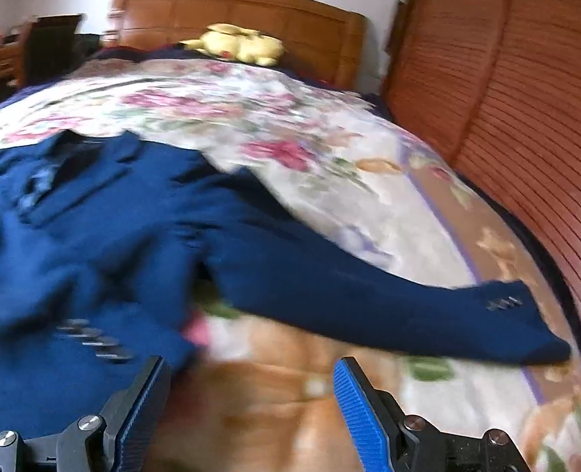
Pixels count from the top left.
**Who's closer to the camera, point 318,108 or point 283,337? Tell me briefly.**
Point 283,337 is in front.

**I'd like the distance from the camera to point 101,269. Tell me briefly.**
That's 20.7 cm.

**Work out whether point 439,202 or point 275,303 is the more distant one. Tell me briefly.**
My answer is point 439,202.

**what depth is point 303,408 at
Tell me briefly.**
Its depth is about 17.2 cm.

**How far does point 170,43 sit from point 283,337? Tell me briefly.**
Looks like 178.1 cm.

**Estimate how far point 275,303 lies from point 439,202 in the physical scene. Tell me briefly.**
About 34.1 cm, straight-line.

